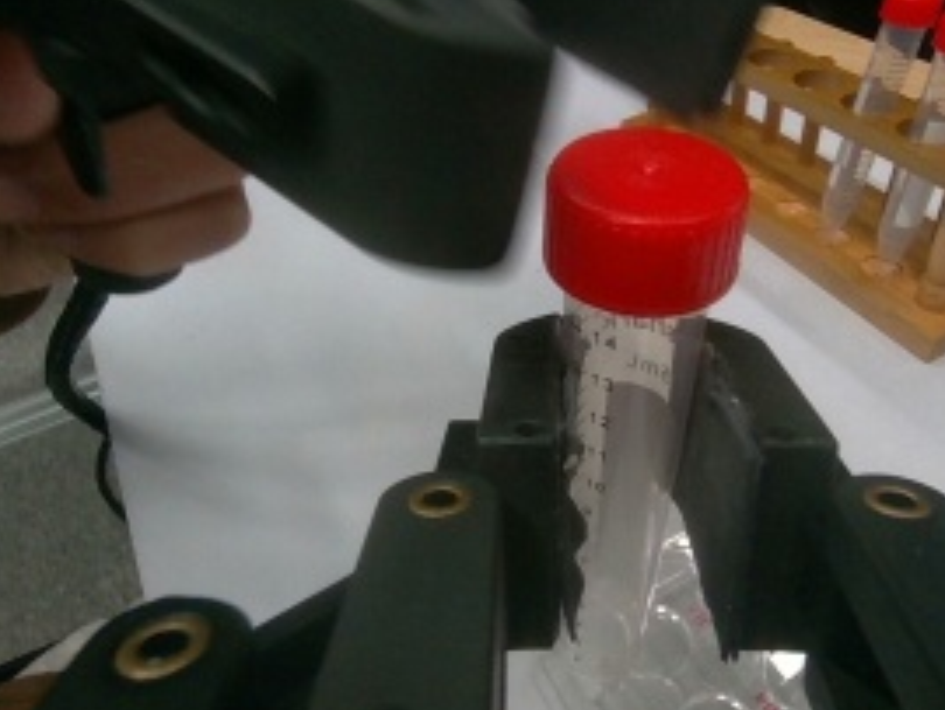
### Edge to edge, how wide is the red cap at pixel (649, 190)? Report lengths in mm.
16mm

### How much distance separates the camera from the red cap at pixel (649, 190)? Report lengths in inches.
2.5in

